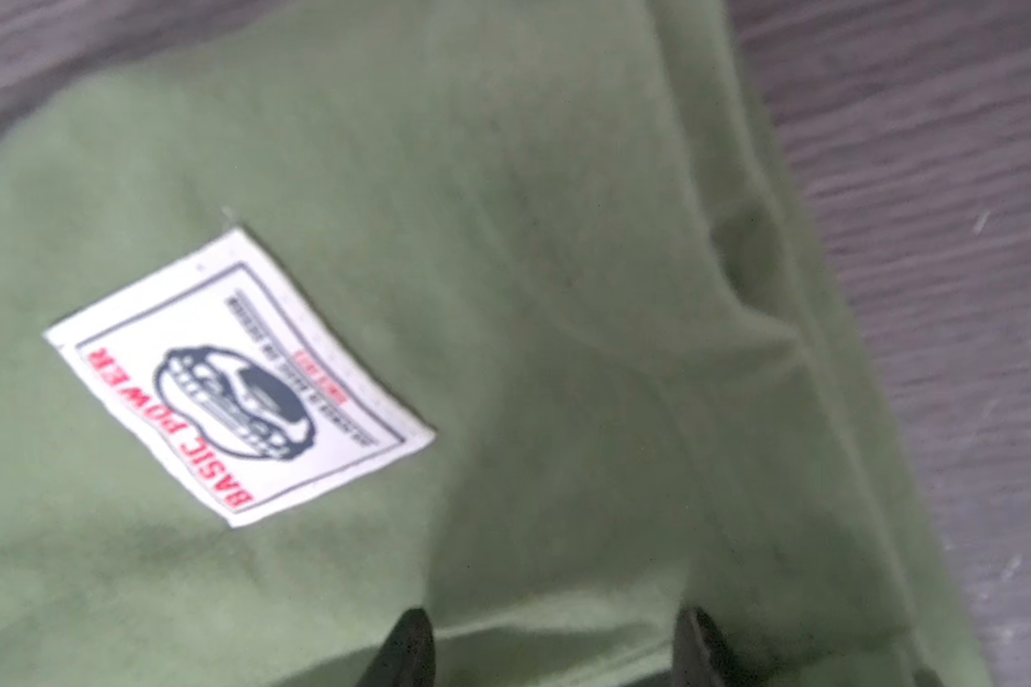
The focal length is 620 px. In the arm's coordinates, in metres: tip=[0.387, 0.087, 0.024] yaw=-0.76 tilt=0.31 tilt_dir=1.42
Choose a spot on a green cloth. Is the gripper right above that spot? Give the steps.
Green cloth: at (13, 645)
Where the gripper would land: (562, 633)
Offset right in the picture: about -0.094 m
Offset up in the picture: about -0.010 m
Picture right, in the arm's axes = (cos(yaw), sin(yaw)) = (cos(-0.76), sin(-0.76)) = (0.725, -0.689)
Picture up, in the arm's axes = (-sin(yaw), cos(yaw)) = (0.689, 0.725)
Move = offset right * picture right + offset up * picture up = -0.094 * (0.725, -0.689) + (-0.010) * (0.689, 0.725) = (-0.075, 0.058) m
New position = tip + move = (0.387, 0.087) + (-0.075, 0.058) = (0.312, 0.145) m
Length of the move = sqrt((-0.075)^2 + 0.058^2) = 0.095 m
Lined up (within 0.02 m)? 0.095 >= 0.02, so no
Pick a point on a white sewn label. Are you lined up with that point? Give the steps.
White sewn label: at (208, 359)
Where the gripper would land: (562, 633)
Offset right in the picture: about -0.048 m
Offset up in the picture: about 0.041 m
Picture right, in the arm's axes = (cos(yaw), sin(yaw)) = (cos(-0.76), sin(-0.76)) = (0.725, -0.689)
Picture up, in the arm's axes = (-sin(yaw), cos(yaw)) = (0.689, 0.725)
Move = offset right * picture right + offset up * picture up = -0.048 * (0.725, -0.689) + 0.041 * (0.689, 0.725) = (-0.007, 0.063) m
New position = tip + move = (0.387, 0.087) + (-0.007, 0.063) = (0.380, 0.150) m
Length of the move = sqrt((-0.007)^2 + 0.063^2) = 0.063 m
Lined up (within 0.02 m)? 0.063 >= 0.02, so no
